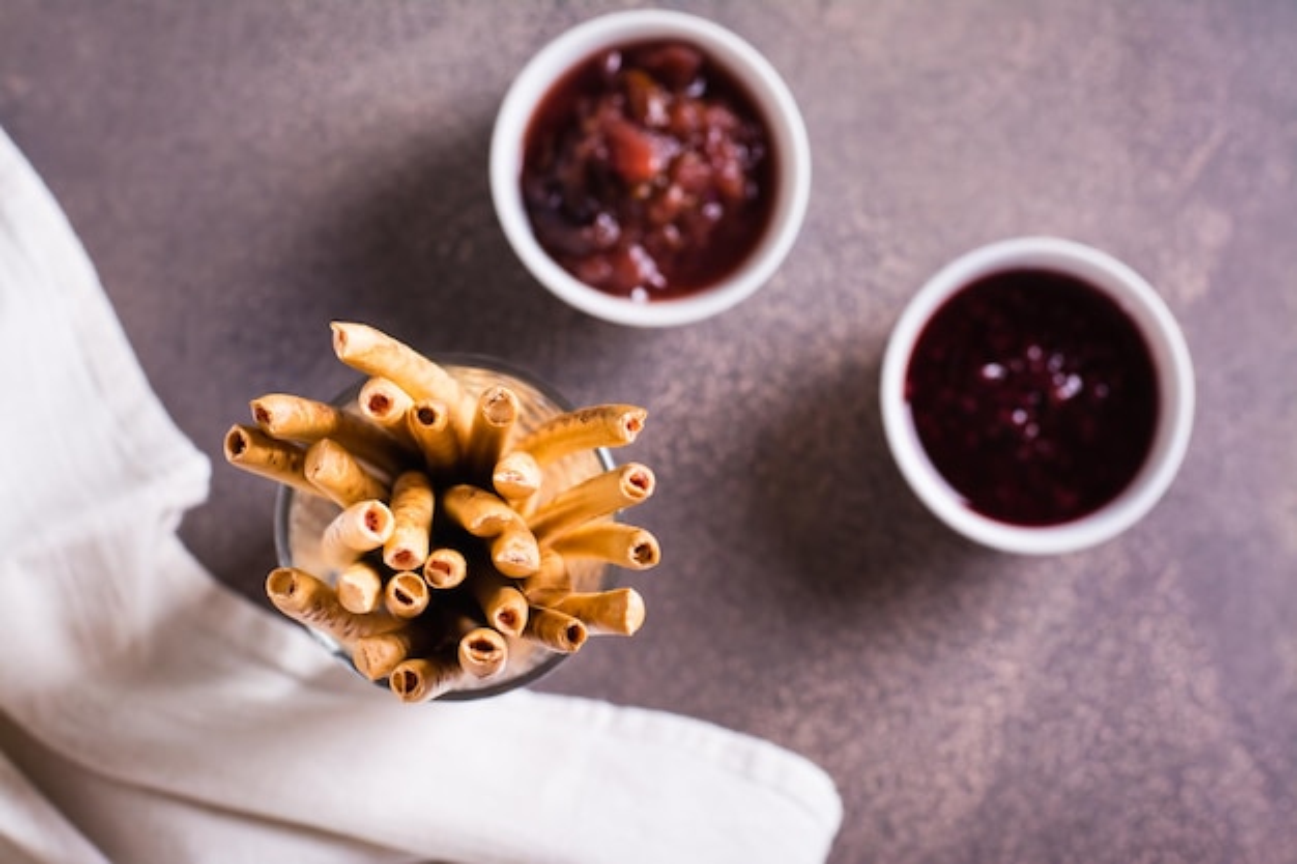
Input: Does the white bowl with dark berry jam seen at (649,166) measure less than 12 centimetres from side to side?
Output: Yep.
